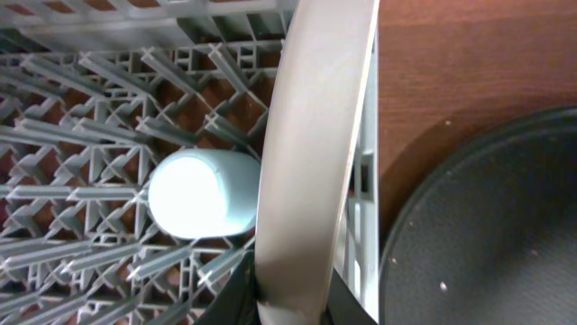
Next: depth of the point at (x=399, y=192) minus depth of the point at (x=323, y=21). Give it in centimetres. Answer in a sentence.
The point at (x=399, y=192) is farther by 21.1 cm.
Next: depth of the point at (x=275, y=35) minus depth of the point at (x=211, y=121). Give it in centimetres. Answer in a sentence.
The point at (x=275, y=35) is farther by 7.9 cm.
Give me the range from the camera to the point at (x=186, y=82). Give it in centimetres. Answer in a sentence.
The camera is 27.1 cm from the point at (x=186, y=82).
Find the real distance, not the image one, between the point at (x=323, y=21) and the point at (x=211, y=121). Give it in centimetres. Tell me briefly.
Best guess: 15.8 cm.
Find the depth of the point at (x=129, y=135). Give it in centimetres. Tell me briefly.
About 27.3 cm.
Tell me the distance from the camera to the point at (x=380, y=51). Give it in centimetres. Answer in a sentence.
The depth is 28.9 cm.
